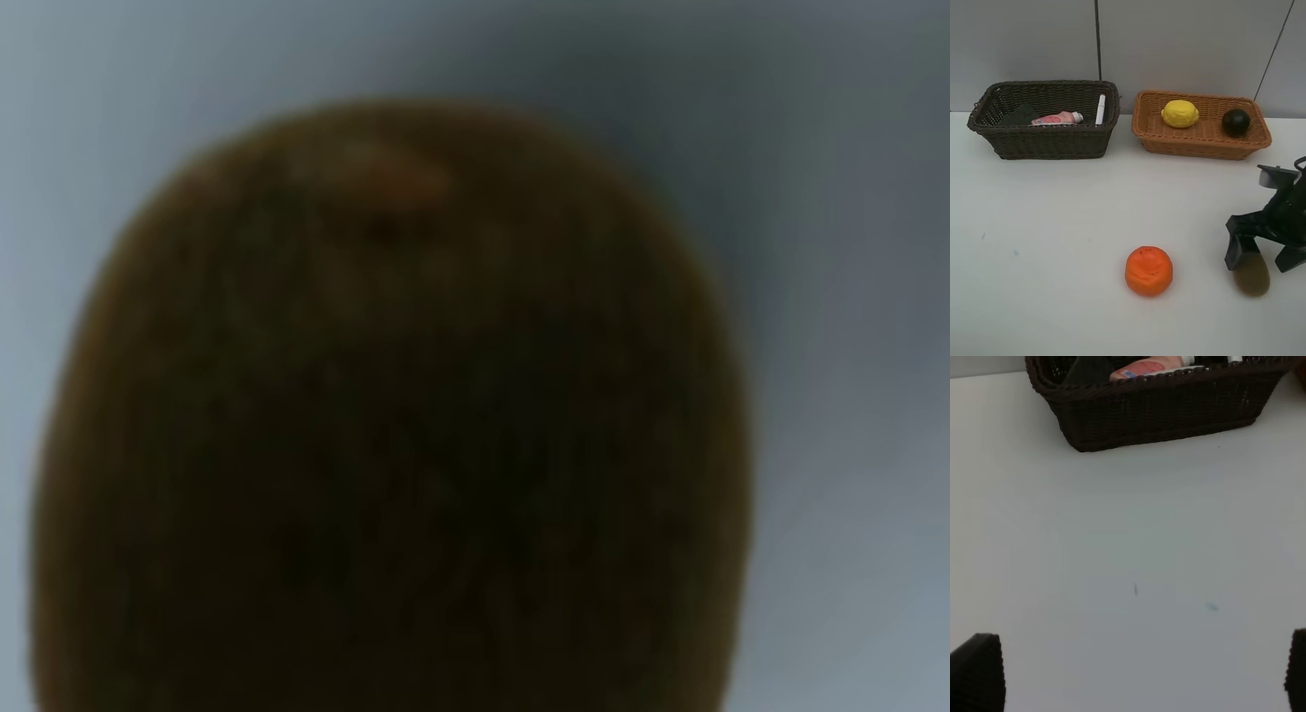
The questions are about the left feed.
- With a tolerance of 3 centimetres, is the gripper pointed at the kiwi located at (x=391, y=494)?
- yes
